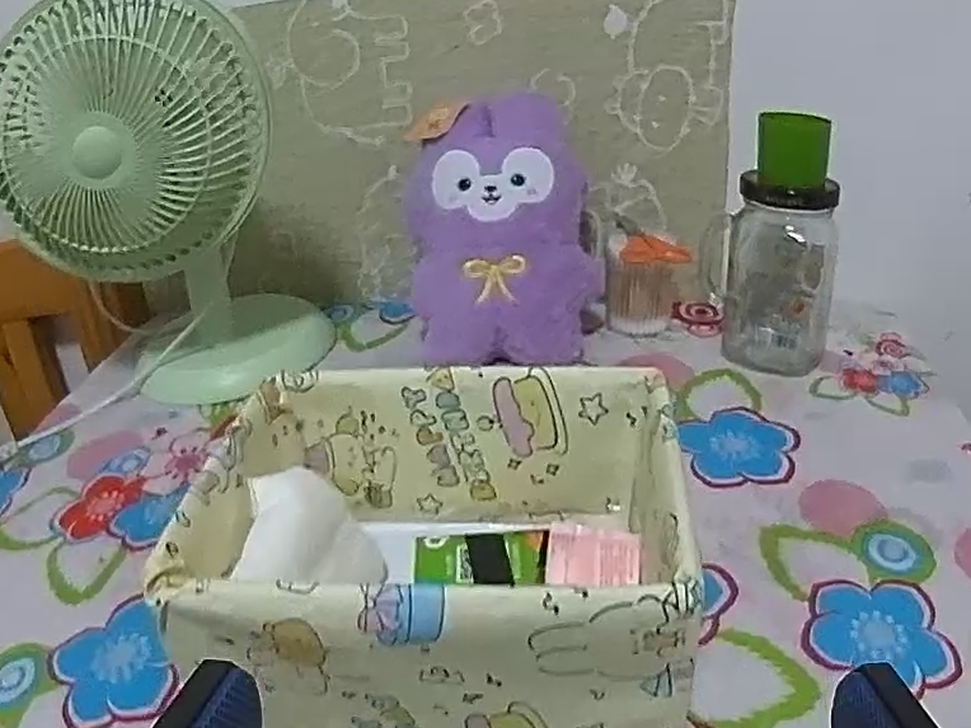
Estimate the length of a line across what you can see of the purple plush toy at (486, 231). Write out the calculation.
Physical span ≈ 12.3 cm
Edge pixels: (414, 237), (578, 225)
Span in the image = sqrt((578 - 414)^2 + (237 - 225)^2) = 164 px
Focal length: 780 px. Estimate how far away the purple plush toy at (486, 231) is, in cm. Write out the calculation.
Distance from the camera = focal length * physical span / span in the image = 780 * 12.3 / 164 = 58.5 cm
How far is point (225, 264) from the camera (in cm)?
56.8
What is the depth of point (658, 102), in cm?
58.8
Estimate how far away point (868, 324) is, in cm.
62.9
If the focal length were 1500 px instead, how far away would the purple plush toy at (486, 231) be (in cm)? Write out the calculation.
Distance from the camera = focal length * physical span / span in the image = 1500 * 12.3 / 164 = 112.5 cm
